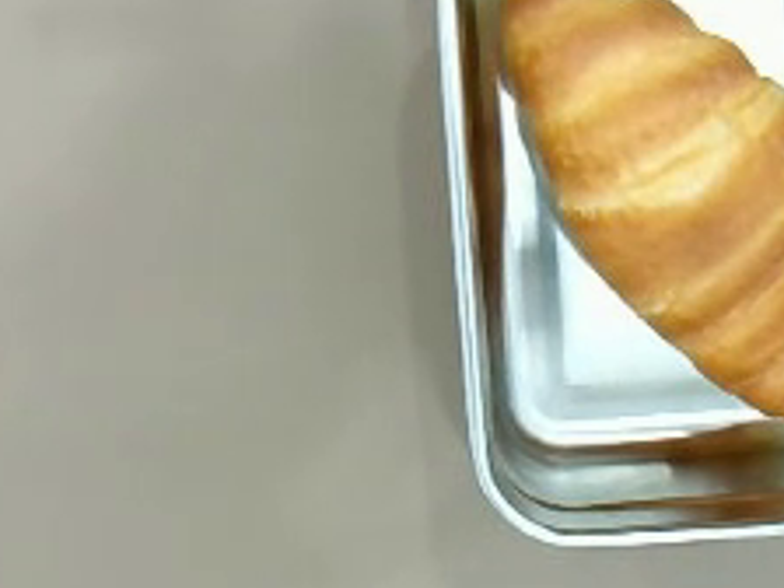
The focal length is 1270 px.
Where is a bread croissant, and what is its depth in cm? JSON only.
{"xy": [680, 155], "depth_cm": 30.8}
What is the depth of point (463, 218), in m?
0.34
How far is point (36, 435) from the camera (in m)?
0.39
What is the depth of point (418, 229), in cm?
36.5
